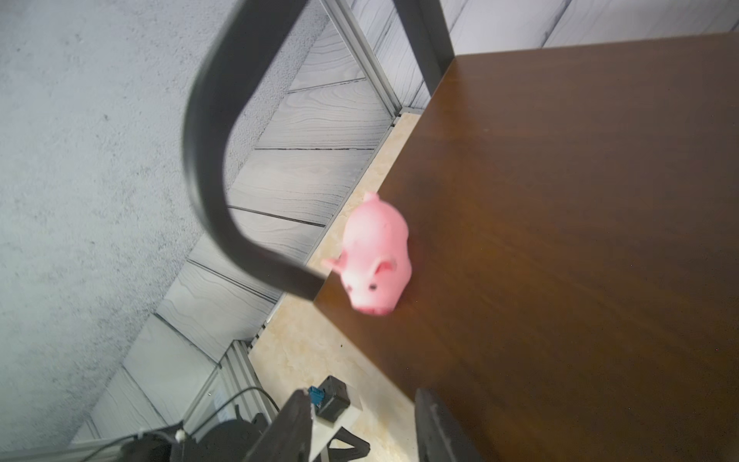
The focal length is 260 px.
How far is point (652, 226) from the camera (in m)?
0.081
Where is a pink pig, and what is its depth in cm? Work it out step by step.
Pixel: (373, 263)
Edge pixels: (350, 299), (400, 213)
Size in the image = √((400 - 350)² + (299 - 213)²) = 99 px
Actual size ≈ 4.1 cm
Distance from the camera = focal length · actual size / size in the image = 260 · 4.1 / 99 = 10.8 cm
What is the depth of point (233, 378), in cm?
62.7
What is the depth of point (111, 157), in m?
0.389
